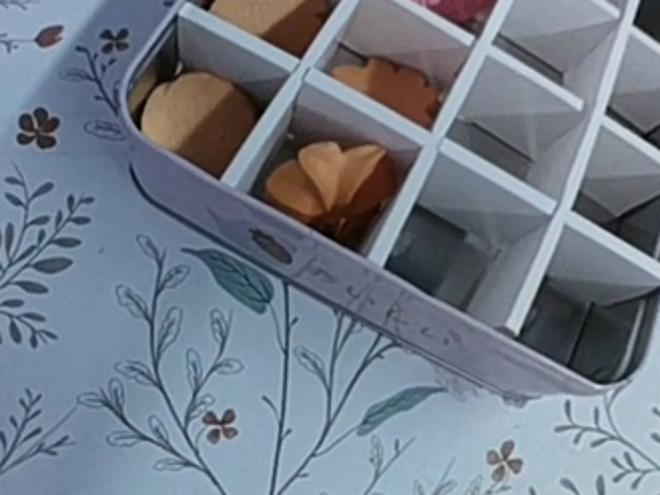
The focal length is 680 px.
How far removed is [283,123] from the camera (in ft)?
0.68

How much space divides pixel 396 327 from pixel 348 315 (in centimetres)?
2.1

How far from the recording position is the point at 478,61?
21.5 cm

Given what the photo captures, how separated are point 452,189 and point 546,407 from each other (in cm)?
9.5

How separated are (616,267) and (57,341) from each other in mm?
187

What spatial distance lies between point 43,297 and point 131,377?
0.04 m

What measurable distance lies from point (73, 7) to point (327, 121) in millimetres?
121

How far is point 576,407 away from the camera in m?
0.25

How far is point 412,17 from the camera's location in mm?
218

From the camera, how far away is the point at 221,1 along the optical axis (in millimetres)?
222

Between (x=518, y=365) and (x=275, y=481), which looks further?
(x=275, y=481)

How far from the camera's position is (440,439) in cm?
23.6

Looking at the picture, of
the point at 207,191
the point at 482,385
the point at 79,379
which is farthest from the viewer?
the point at 482,385

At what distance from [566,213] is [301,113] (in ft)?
0.29

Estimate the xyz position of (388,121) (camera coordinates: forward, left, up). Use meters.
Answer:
(0.202, -0.017, 0.038)

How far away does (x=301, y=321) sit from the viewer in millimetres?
237

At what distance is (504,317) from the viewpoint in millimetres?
193

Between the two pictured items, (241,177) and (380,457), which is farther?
(380,457)

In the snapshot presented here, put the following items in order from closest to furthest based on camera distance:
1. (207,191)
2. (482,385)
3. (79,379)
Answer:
(207,191) → (79,379) → (482,385)

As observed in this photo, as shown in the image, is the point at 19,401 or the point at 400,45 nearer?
the point at 19,401

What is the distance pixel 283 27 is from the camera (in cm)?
23.0

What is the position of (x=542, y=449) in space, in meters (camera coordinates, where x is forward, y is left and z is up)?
(0.242, -0.079, -0.077)

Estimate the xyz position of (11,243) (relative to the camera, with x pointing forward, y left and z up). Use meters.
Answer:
(0.222, 0.112, 0.000)
